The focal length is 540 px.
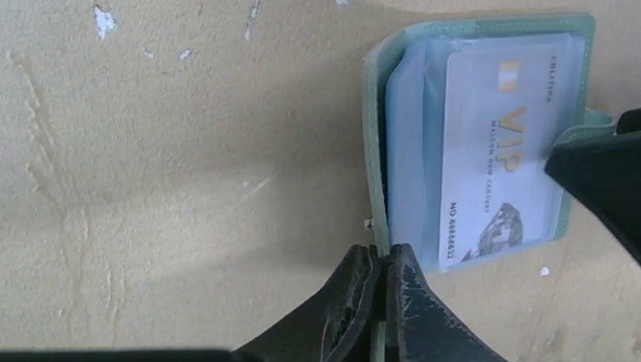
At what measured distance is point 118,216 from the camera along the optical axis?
0.184 meters

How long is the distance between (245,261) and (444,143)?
83 mm

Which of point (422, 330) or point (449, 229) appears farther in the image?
point (449, 229)

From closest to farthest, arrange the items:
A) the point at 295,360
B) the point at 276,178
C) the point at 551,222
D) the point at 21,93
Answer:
the point at 295,360 → the point at 21,93 → the point at 276,178 → the point at 551,222

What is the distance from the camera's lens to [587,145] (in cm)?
18.0

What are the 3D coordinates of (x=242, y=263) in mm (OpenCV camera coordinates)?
(-27, 30, 202)

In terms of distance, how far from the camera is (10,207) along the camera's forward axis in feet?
0.571

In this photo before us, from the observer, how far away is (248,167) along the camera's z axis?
190 millimetres

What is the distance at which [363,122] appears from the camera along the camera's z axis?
0.194 metres

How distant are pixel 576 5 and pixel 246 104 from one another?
13.8 centimetres

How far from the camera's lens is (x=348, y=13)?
0.180m

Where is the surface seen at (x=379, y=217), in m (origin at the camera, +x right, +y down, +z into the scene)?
(0.022, 0.013, 0.199)

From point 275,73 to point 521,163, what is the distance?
0.333 ft

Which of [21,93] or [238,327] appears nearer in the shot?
[21,93]

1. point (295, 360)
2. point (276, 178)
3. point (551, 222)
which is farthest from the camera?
point (551, 222)

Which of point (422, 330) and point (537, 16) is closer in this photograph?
point (422, 330)

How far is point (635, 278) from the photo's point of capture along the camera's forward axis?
0.901ft

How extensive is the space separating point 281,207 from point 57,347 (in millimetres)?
84

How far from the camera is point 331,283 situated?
0.365 ft

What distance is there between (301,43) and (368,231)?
7.7 centimetres

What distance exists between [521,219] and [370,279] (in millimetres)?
128

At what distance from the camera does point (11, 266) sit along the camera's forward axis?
7.10 inches

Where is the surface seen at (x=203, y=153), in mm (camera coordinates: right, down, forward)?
(-37, -9, 184)
